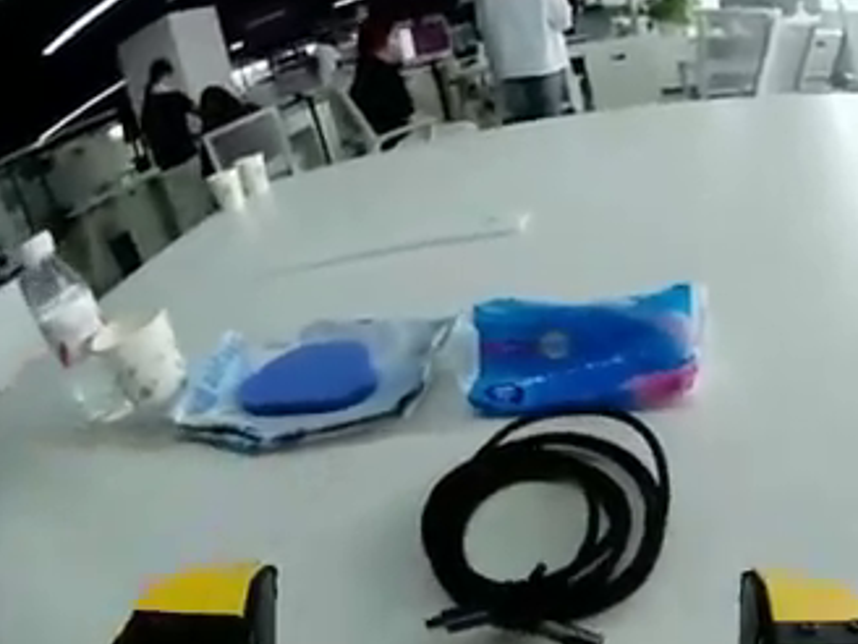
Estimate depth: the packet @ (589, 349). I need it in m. 0.325 m
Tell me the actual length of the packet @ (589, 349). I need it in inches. 5.1 in
